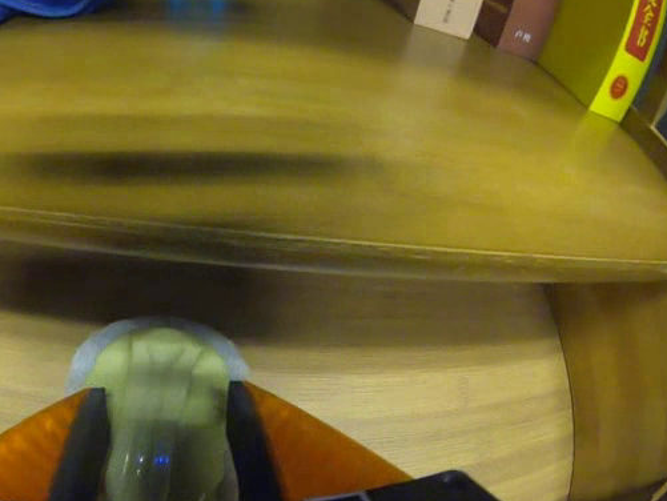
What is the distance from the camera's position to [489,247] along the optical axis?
115 mm

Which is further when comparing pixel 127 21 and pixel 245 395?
pixel 127 21

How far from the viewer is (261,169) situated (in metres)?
0.108

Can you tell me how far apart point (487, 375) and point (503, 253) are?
0.140m

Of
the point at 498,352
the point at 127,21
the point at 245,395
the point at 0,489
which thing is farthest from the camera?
the point at 498,352

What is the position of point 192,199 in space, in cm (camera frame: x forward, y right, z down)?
(9.5, -3.2, -1.3)

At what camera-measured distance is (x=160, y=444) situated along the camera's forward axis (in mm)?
113

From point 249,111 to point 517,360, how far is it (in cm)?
21.9

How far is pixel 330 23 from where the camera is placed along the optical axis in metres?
0.202

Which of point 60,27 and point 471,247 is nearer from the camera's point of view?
point 471,247

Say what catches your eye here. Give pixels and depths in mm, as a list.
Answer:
- countertop (203, 125): 113 mm
- pale green bottle (160, 432): 117 mm

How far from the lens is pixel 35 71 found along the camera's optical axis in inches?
4.40

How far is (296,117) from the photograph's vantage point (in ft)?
0.419

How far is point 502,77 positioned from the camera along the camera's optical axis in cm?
21.8

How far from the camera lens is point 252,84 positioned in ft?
0.444

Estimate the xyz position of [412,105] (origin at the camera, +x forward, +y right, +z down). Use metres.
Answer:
(0.155, 0.033, -0.059)

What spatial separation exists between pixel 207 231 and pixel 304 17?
0.172 metres

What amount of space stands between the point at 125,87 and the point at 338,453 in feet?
0.449
